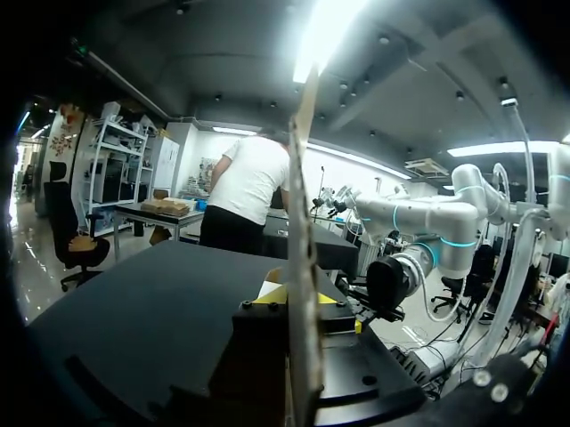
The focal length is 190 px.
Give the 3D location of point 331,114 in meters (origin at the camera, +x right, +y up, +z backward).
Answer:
(0.923, 2.553, -3.949)

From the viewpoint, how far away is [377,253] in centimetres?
192.5

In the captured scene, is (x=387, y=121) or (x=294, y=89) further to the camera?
(x=387, y=121)

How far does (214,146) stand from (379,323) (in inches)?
200.99

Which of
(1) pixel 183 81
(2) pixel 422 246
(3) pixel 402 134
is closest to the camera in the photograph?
(2) pixel 422 246

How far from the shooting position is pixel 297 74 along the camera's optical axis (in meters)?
1.68

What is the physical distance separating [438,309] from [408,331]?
88.0cm

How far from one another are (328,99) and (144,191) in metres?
4.20

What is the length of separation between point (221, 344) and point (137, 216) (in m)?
1.42

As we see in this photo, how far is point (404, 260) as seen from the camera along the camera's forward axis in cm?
35.3

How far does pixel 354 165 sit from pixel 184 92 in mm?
4881

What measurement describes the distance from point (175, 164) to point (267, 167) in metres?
3.84

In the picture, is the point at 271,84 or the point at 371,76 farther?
the point at 271,84

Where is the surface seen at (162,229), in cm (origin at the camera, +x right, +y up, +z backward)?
(-145.1, -11.1, -171.2)

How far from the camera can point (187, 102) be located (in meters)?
3.39

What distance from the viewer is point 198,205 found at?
71.18 inches

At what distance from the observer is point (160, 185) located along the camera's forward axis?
124.97 inches

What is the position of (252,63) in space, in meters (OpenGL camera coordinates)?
(-0.722, 2.761, -2.388)

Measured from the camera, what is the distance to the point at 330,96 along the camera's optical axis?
3.24m

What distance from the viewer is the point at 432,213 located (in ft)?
1.25

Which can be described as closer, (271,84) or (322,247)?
(322,247)

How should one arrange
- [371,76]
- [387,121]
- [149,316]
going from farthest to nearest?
[387,121] > [371,76] > [149,316]

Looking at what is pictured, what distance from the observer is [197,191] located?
13.682 ft
